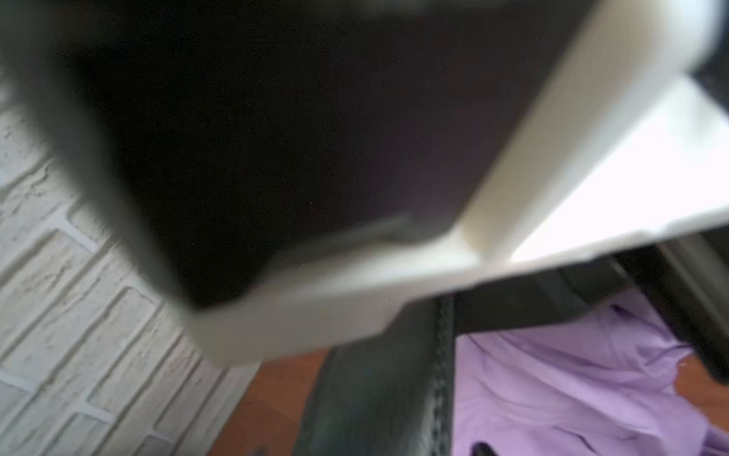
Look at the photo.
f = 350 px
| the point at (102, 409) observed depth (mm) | 418 |
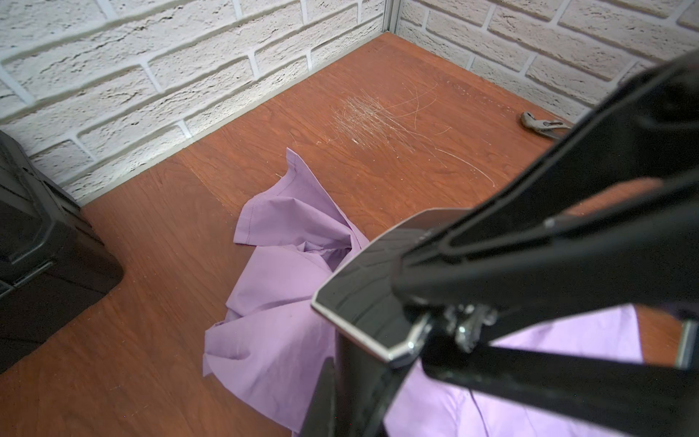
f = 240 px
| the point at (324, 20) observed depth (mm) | 546 |
